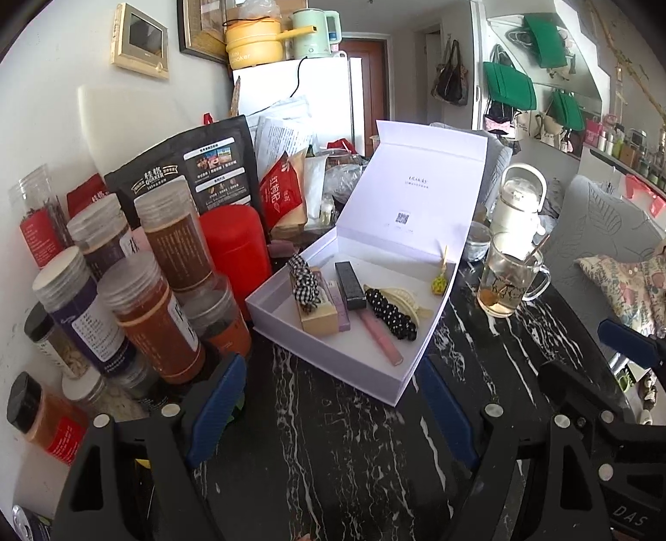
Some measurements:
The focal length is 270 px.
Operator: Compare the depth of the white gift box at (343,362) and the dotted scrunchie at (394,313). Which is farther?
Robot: dotted scrunchie
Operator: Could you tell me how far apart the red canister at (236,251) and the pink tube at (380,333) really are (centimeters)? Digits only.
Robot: 20.9
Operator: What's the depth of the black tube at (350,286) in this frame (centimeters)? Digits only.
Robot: 37.6
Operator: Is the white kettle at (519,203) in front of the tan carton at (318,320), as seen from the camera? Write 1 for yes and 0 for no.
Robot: 0
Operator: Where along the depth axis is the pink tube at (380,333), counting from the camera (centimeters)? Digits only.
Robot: 33.4
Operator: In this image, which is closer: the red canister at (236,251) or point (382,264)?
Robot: red canister at (236,251)
